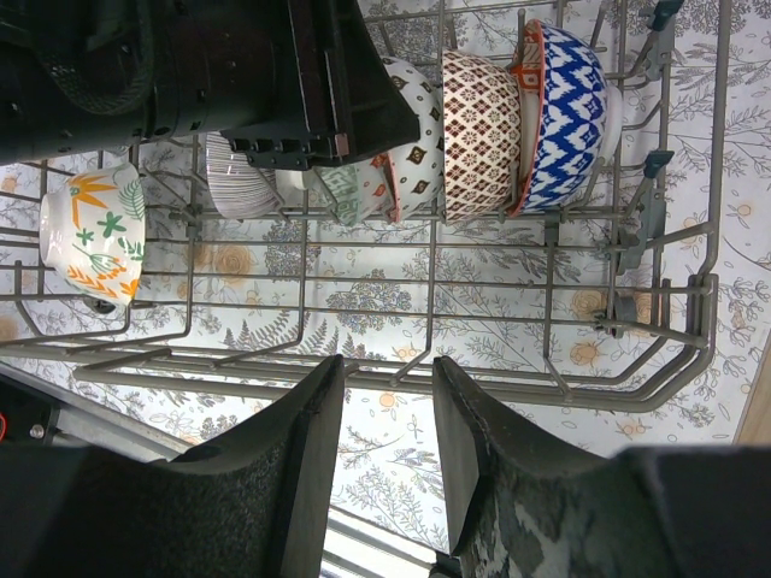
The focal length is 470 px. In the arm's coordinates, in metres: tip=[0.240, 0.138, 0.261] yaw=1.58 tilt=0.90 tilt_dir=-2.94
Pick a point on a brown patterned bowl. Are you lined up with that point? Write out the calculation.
Brown patterned bowl: at (480, 90)
Going straight down, the gripper lands at: (463, 318)
Error right in the picture ≈ 0.022 m
Error up in the picture ≈ 0.136 m
Picture right, in the arm's axes = (cos(yaw), sin(yaw)) = (cos(1.58), sin(1.58)) = (-0.009, 1.000)
Picture up, in the arm's axes = (-sin(yaw), cos(yaw)) = (-1.000, -0.009)
Move = error right * picture right + error up * picture up = 0.022 * (-0.009, 1.000) + 0.136 * (-1.000, -0.009) = (-0.136, 0.021) m
New position = tip + move = (0.240, 0.138) + (-0.136, 0.021) = (0.104, 0.159) m
Distance to move = sqrt((-0.136)^2 + 0.021^2) = 0.138 m
Lined up (within 0.02 m)? 0.138 >= 0.02, so no
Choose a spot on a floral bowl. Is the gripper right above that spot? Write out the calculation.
Floral bowl: at (92, 222)
Going straight down, the gripper lands at: (463, 318)
Error right in the picture ≈ -0.257 m
Error up in the picture ≈ 0.072 m
Picture right, in the arm's axes = (cos(yaw), sin(yaw)) = (cos(1.58), sin(1.58)) = (-0.009, 1.000)
Picture up, in the arm's axes = (-sin(yaw), cos(yaw)) = (-1.000, -0.009)
Move = error right * picture right + error up * picture up = -0.257 * (-0.009, 1.000) + 0.072 * (-1.000, -0.009) = (-0.070, -0.258) m
New position = tip + move = (0.240, 0.138) + (-0.070, -0.258) = (0.170, -0.120) m
Distance to move = sqrt((-0.070)^2 + (-0.258)^2) = 0.267 m
Lined up (within 0.02 m)? 0.267 >= 0.02, so no
